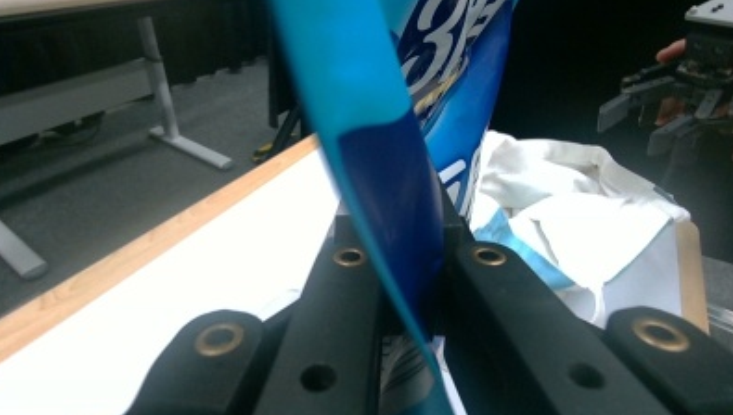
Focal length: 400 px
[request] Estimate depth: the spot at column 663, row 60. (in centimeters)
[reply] 43.4 centimeters.
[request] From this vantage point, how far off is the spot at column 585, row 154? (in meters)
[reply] 0.510 meters.
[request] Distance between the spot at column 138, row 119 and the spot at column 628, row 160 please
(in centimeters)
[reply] 212.2 centimeters.
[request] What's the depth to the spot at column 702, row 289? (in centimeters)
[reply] 47.2 centimeters.
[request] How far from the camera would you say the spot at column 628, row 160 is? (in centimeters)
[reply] 66.3 centimeters.
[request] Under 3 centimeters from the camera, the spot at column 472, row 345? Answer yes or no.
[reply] No.
